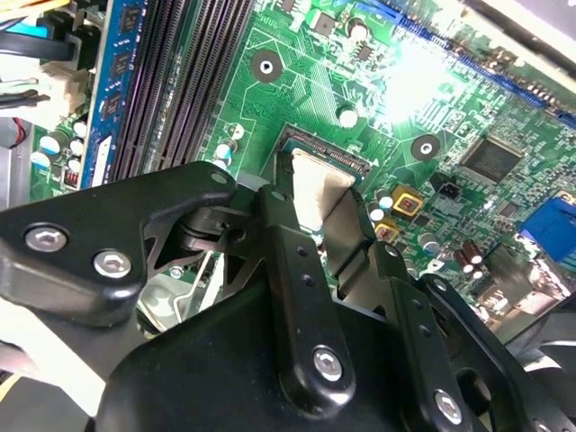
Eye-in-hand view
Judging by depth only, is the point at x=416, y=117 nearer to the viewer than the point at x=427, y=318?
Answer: Nope.
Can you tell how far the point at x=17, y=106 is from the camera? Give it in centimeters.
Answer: 11.6
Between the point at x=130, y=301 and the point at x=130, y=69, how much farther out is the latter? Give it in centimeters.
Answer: 6.6
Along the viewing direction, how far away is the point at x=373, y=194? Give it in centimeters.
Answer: 16.8
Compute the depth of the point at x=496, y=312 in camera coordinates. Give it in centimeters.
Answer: 19.7
